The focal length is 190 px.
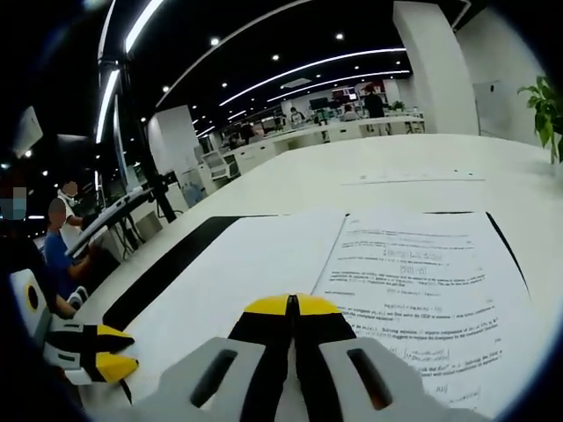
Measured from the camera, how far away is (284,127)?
5.322 meters

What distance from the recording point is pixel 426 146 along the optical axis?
1.441 ft

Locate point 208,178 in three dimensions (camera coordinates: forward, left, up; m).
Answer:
(3.167, 1.483, 0.691)

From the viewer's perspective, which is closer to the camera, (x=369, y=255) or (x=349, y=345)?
(x=349, y=345)

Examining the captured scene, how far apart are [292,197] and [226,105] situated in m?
6.193

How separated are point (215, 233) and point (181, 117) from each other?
5.089 meters

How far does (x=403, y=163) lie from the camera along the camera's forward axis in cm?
34.7

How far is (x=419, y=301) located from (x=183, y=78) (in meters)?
4.527

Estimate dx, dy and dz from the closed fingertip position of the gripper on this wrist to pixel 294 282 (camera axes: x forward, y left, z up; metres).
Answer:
(0.023, 0.000, 0.006)

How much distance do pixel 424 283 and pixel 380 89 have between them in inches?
293.42

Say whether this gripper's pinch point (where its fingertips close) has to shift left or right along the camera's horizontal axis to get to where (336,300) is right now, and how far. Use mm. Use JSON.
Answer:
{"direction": "right", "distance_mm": 29}

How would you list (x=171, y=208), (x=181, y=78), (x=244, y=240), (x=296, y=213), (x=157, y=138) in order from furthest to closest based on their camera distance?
(x=157, y=138) > (x=181, y=78) > (x=171, y=208) > (x=296, y=213) > (x=244, y=240)

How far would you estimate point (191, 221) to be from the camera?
40.1 centimetres

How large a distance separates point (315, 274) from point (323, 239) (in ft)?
0.161

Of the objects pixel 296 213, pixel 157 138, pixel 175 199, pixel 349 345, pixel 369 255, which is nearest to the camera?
pixel 349 345

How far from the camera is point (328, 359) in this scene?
0.155 feet

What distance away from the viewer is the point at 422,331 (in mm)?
72

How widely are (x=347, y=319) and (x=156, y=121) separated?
5.094m

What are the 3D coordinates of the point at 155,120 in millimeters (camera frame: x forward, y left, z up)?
(3208, 3266, 2329)

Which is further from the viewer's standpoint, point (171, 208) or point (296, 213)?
point (171, 208)

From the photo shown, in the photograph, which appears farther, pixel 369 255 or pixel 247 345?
pixel 369 255

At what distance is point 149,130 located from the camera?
344.7 cm

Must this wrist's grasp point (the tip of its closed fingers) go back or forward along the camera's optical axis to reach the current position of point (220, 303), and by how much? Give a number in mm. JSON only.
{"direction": "forward", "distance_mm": 22}

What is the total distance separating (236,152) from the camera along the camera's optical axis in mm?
2689

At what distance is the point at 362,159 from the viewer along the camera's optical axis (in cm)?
45.5

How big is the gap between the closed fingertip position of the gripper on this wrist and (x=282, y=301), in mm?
33

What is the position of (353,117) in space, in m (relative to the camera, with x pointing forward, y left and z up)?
(3.369, -1.350, 2.069)
